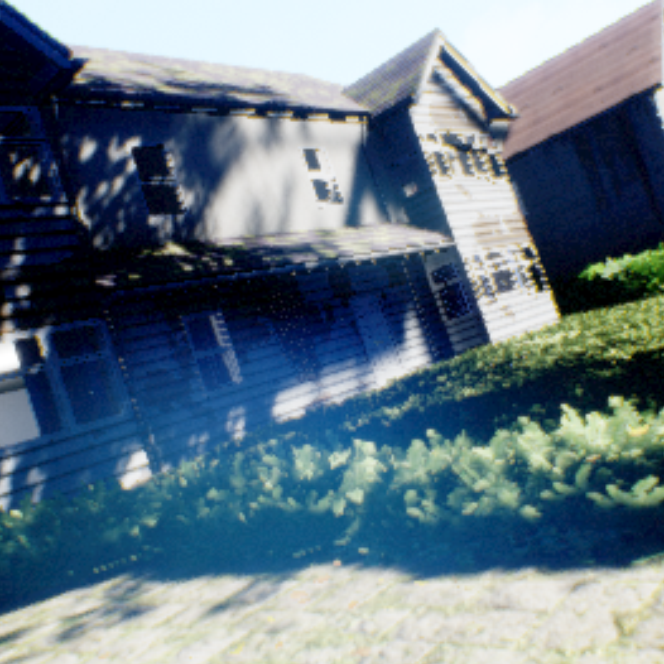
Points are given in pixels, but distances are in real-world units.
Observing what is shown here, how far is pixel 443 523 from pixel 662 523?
1.50 m

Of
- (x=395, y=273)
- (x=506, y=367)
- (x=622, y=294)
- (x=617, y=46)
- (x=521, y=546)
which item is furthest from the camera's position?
(x=617, y=46)

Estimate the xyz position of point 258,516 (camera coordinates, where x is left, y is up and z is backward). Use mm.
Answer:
(571, -1430, -6374)

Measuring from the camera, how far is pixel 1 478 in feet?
34.7

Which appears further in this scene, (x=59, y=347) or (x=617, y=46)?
(x=617, y=46)

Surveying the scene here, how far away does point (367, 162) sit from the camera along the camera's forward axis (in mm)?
20827

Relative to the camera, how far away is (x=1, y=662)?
5.43 m

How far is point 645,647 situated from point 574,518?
4.94 feet

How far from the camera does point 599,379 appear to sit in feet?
30.0

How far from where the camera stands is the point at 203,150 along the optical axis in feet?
54.8

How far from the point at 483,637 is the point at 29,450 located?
338 inches

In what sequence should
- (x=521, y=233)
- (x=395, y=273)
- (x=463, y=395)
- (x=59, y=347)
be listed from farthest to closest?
(x=521, y=233) > (x=395, y=273) > (x=59, y=347) > (x=463, y=395)

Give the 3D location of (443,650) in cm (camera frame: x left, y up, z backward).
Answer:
(-52, -148, -382)

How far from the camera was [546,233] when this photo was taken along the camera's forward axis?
32.8 m

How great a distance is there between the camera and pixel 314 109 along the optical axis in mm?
19187

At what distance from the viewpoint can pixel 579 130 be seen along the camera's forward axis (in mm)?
31182

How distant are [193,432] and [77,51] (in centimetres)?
1165

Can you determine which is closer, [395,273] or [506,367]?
[506,367]

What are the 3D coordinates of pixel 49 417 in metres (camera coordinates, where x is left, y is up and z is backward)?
(4.12, -1.23, -11.82)

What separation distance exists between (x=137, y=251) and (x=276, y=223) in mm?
4041

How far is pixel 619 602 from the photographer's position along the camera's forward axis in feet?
12.6

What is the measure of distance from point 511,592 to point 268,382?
1202 centimetres

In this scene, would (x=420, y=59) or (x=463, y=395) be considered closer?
(x=463, y=395)
